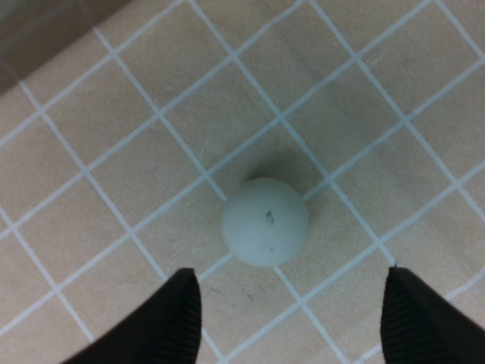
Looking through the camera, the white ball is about 18 centimeters away.
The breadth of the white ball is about 4 centimeters.
